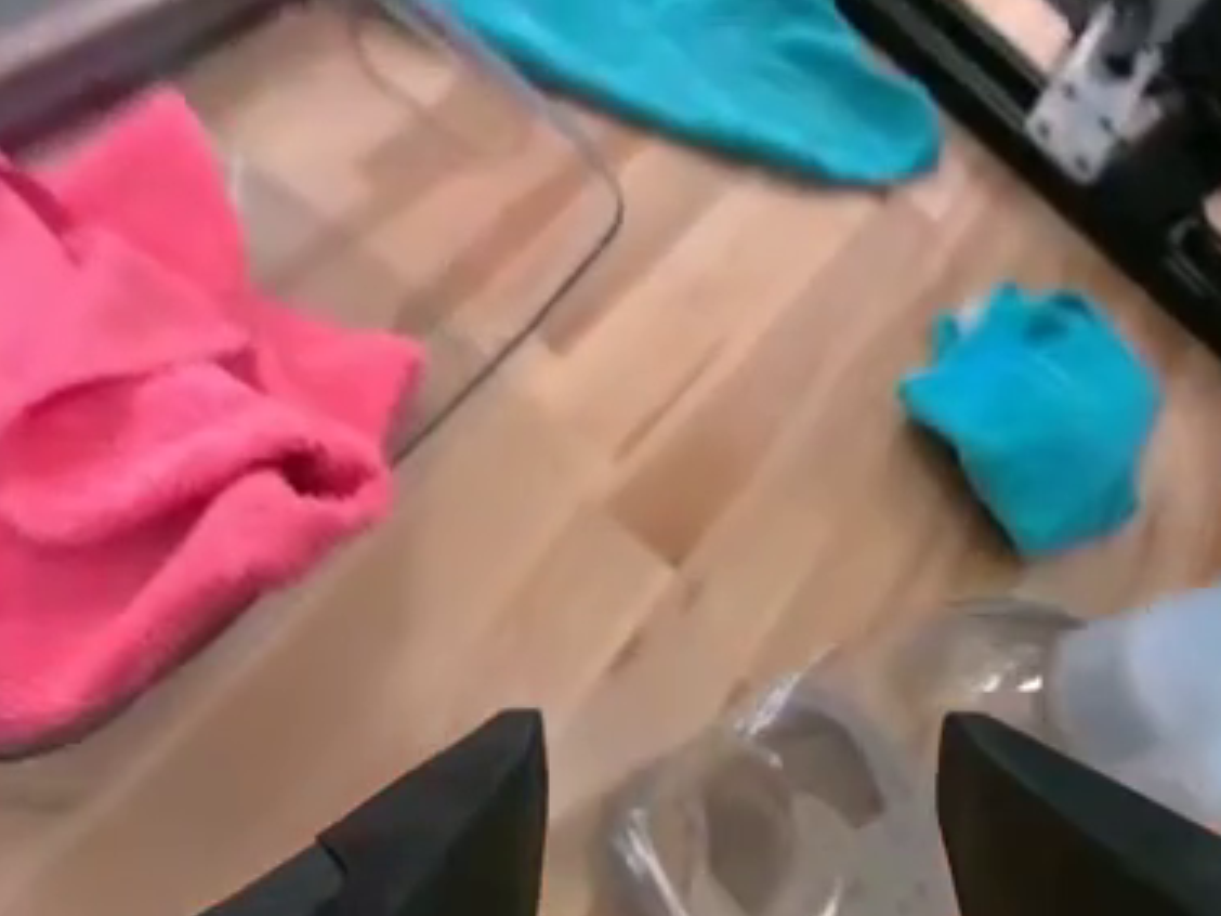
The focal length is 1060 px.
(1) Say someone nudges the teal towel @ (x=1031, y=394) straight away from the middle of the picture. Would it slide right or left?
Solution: Right
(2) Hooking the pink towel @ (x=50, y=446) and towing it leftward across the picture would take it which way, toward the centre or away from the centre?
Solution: Away from the centre
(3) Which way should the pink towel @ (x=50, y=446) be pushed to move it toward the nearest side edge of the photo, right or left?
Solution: Left
